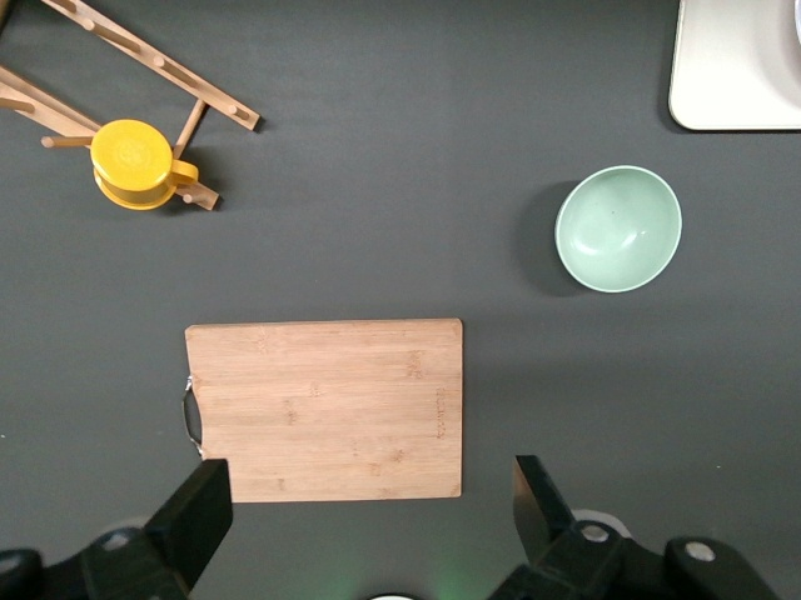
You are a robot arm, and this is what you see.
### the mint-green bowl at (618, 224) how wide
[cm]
13.3 cm

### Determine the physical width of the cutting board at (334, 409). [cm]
32.2 cm

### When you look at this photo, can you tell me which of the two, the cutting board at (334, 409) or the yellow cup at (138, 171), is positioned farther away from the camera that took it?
the cutting board

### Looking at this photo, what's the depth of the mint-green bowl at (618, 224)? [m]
0.550 m

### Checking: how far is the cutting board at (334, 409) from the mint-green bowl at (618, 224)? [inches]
15.7 in

